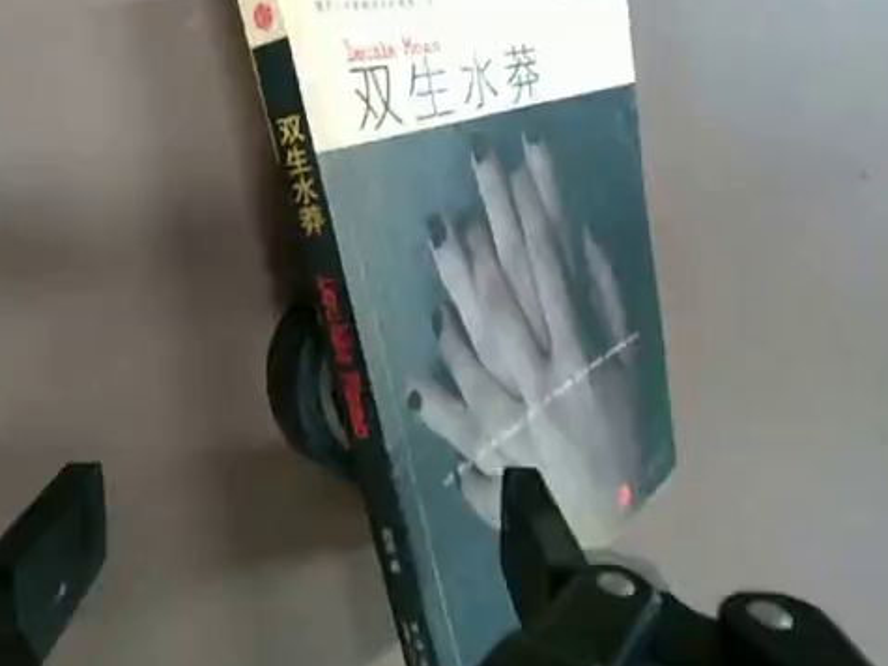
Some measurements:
<question>Report fingertip-to-book seen at column 483, row 257 range.
[1] 4 centimeters
[2] 2 centimeters
[3] 9 centimeters
[4] 6 centimeters</question>
<answer>3</answer>
